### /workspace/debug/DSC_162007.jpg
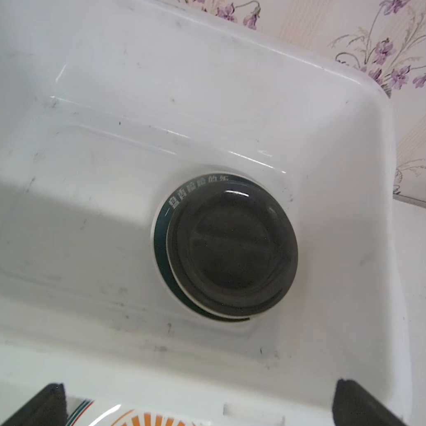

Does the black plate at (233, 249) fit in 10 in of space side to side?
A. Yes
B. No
A

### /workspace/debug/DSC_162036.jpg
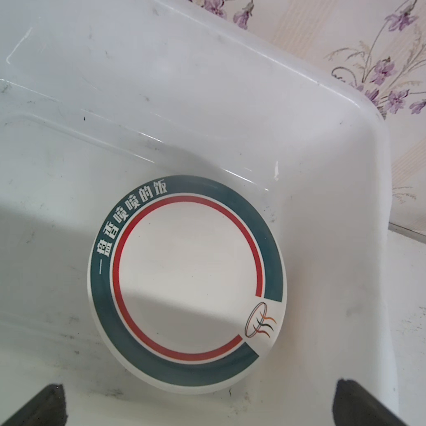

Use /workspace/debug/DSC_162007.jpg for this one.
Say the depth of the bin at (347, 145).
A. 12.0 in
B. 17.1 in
A

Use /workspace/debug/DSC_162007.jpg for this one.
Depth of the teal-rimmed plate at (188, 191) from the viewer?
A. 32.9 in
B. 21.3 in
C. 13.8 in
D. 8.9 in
C

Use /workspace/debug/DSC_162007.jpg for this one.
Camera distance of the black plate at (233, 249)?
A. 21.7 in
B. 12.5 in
B

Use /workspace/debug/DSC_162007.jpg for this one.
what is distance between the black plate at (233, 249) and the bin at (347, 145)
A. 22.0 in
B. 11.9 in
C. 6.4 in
C

